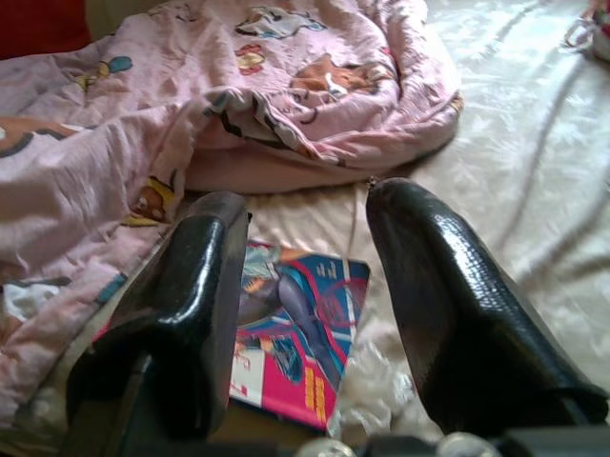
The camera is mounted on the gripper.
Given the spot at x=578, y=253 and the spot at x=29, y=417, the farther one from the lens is the spot at x=578, y=253.
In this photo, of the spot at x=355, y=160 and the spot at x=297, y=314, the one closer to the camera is the spot at x=297, y=314.
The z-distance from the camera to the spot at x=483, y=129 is 541 mm.
